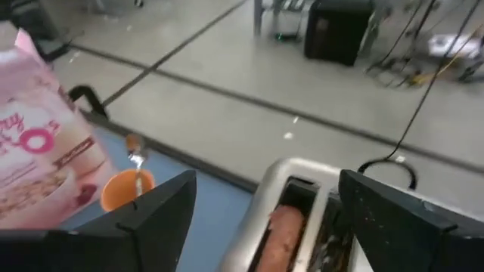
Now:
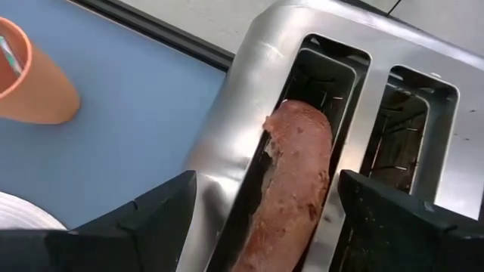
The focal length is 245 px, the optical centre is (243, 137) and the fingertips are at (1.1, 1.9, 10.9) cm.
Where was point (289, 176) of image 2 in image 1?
[277, 234]
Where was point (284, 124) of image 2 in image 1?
[279, 213]
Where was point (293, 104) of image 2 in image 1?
[284, 206]
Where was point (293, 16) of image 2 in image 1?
[283, 167]
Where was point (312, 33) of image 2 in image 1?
[292, 174]
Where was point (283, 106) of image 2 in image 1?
[279, 207]
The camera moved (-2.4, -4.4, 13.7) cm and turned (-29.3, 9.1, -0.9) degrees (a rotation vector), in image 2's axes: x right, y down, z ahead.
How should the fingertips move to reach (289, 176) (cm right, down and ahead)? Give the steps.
Same point in image 1: (277, 234)
Lens distortion: small
Without the rotation = (277, 234) rotated by (29.3, -9.1, 0.9) degrees = (236, 104)
Disparity in y = 104 - 176 = -72 px
Pixels from centre = 104 - 137 = -33 px
Depth = (focal length * move down - pixels from centre * move ahead) / disparity = (245 * (-4.4) - (-33) * 13.7) / (-72) = (-1078 - (-452.1)) / (-72) = -625.9 / (-72) = 8.7 cm
Right of the camera = (x - centre x) * depth / focal length = (289 - 243) * 8.7 / 245 = 1.6 cm
Down from the camera = (y - centre y) * depth / focal length = (176 - 137) * 8.7 / 245 = 1.4 cm
From the fingertips = (right, down, depth) - fingertips = (1.6, 1.4, 8.7) - (1.1, 1.9, 10.9) = (0.5, -0.5, -2.2) cm
Would closing now pinch that exact spot? maybe
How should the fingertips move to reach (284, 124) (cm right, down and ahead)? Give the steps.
Same point in image 1: (279, 213)
Lens distortion: small
Without the rotation = (279, 213) rotated by (29.3, -9.1, 0.9) degrees = (238, 84)
Disparity in x = 238 - 284 = -46 px
Pixels from centre = 238 - 243 = -5 px
Depth = (focal length * move right - pixels from centre * move ahead) / disparity = (245 * (-2.4) - (-5) * 13.7) / (-46) = (-588 - (-68.5)) / (-46) = -519.5 / (-46) = 11.3 cm
Right of the camera = (x - centre x) * depth / focal length = (284 - 243) * 11.3 / 245 = 1.9 cm
Down from the camera = (y - centre y) * depth / focal length = (124 - 137) * 11.3 / 245 = -0.6 cm
From the fingertips = (right, down, depth) - fingertips = (1.9, -0.6, 11.3) - (1.1, 1.9, 10.9) = (0.8, -2.5, 0.4) cm
Would closing now pinch that exact spot? no
